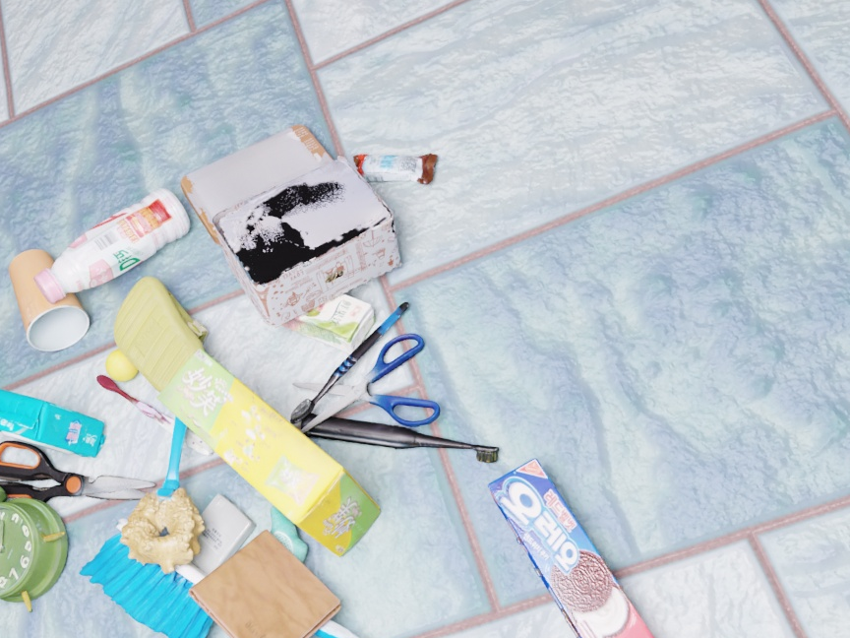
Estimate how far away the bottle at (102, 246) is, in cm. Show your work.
Edge pixels: (41, 291), (182, 205)
Physical span parallel to the image plane ≈ 20.4 cm
Span in pixels = √((182 − 41)² + (291 − 205)²) = 165 px
Focal length ≈ 900 px
Distance from the camera = focal length × physical span ÷ span in pixels = 900 × 20.4 ÷ 165 = 111.3 cm
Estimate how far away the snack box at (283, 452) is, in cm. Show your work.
Edge pixels: (177, 372), (365, 534)
Physical span parallel to the image plane ≈ 25.2 cm
Span in pixels = √((365 − 177)² + (534 − 372)²) = 248 px
Distance from the camera = focal length × physical span ÷ span in pixels = 900 × 25.2 ÷ 248 = 91.5 cm
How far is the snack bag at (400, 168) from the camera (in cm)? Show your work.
Edge pixels: (356, 168), (435, 168)
Physical span parallel to the image plane ≈ 9.4 cm
Span in pixels = 435 − 356 = 79 px
Distance from the camera = focal length × physical span ÷ span in pixels = 900 × 9.4 ÷ 79 = 107.1 cm
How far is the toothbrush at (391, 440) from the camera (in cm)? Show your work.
Edge pixels: (315, 426), (498, 452)
Physical span parallel to the image plane ≈ 19.4 cm
Span in pixels = √((498 − 315)² + (452 − 426)²) = 185 px
Distance from the camera = focal length × physical span ÷ span in pixels = 900 × 19.4 ÷ 185 = 94.4 cm
